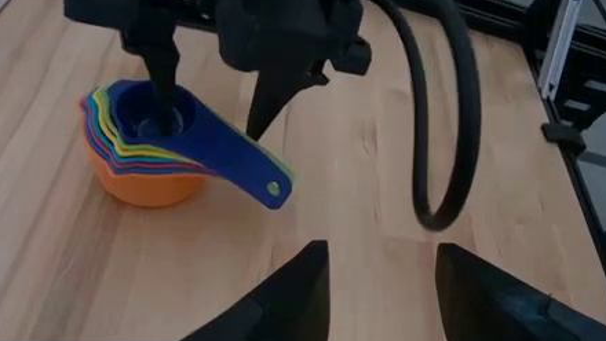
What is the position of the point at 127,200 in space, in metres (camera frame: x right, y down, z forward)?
(-0.124, 0.022, 0.332)

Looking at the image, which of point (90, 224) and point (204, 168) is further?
point (90, 224)

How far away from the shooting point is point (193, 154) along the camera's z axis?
296mm

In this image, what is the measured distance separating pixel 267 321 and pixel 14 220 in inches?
12.32

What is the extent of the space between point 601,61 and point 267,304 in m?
0.760

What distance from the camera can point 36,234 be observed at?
1.034 feet

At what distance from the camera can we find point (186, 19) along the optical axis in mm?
266

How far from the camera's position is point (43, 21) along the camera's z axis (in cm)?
42.7

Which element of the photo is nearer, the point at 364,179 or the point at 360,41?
the point at 360,41

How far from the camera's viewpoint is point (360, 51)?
0.298m

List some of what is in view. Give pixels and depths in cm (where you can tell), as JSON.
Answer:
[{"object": "measuring cups", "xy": [154, 145], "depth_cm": 29.4}, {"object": "smooth rubbery black cable", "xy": [467, 103]}]

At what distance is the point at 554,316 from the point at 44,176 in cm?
35.5

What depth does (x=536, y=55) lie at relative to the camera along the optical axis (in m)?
0.611

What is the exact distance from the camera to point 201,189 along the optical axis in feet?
1.194

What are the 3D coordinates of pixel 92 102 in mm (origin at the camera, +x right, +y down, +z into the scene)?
(-136, -44, 309)

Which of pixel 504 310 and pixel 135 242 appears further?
pixel 135 242

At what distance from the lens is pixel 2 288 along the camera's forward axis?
0.291 m

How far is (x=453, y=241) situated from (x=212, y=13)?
0.275 metres
